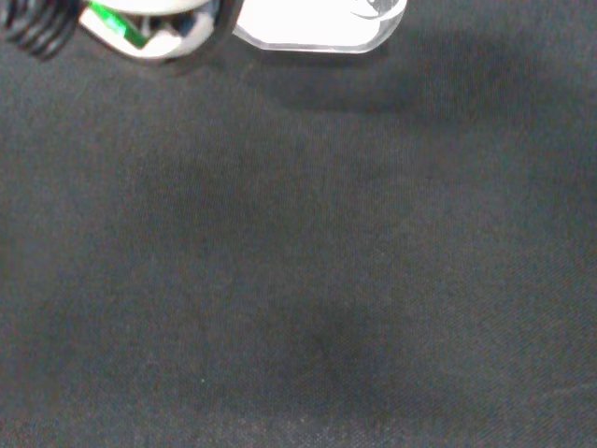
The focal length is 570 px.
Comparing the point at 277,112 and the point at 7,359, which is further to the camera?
the point at 277,112

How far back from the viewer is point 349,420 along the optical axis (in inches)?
5.73

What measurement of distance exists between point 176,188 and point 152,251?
0.021 m

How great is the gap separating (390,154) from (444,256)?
0.119 feet

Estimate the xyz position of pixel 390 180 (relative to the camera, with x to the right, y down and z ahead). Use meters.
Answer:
(0.028, -0.013, 0.172)

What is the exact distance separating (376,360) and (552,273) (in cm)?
5.5

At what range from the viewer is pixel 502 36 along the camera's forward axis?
0.193 metres

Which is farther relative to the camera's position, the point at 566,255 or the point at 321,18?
the point at 321,18

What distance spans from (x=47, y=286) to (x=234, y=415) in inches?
2.59

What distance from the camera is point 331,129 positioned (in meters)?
0.181

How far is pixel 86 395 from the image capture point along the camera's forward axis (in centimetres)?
15.2

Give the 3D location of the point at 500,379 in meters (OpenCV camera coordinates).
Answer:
(0.052, 0.040, 0.148)

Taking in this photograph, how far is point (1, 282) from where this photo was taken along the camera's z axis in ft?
0.545

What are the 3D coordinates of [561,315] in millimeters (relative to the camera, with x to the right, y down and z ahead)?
(70, 24, 153)

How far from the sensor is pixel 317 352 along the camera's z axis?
15.2 cm

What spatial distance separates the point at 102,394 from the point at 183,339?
25 millimetres

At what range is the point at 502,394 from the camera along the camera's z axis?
0.480ft

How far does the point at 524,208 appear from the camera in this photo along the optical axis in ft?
0.546

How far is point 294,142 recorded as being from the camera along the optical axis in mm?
180

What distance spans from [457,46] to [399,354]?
10.6cm

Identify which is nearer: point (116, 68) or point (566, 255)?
point (566, 255)
